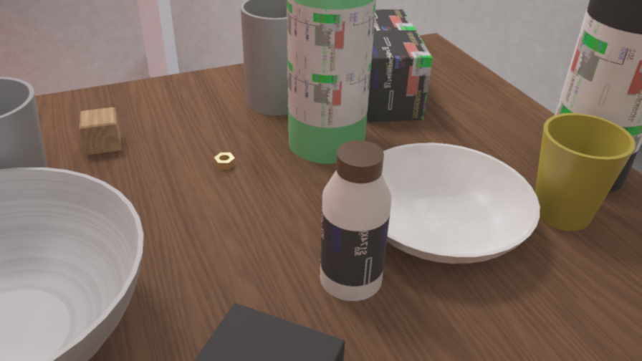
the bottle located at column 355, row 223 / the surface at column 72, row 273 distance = 208 millimetres.
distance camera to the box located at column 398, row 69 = 587 millimetres.
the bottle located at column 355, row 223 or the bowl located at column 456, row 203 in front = The bottle.
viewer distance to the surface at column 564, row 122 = 485 millimetres.
